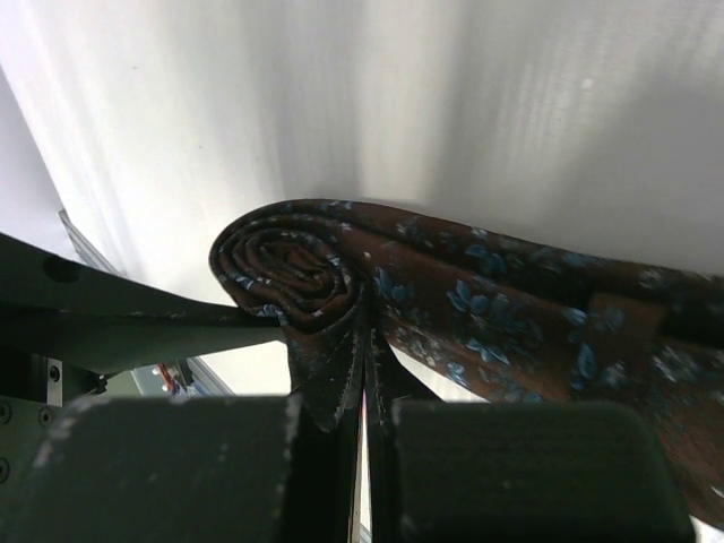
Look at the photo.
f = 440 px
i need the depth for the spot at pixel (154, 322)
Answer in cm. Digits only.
13.8
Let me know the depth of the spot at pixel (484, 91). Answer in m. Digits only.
0.112
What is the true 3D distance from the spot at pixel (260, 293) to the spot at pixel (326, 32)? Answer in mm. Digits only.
90
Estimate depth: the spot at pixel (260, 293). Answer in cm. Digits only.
15.3
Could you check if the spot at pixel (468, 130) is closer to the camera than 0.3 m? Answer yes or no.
yes
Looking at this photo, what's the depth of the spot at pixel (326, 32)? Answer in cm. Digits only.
14.1
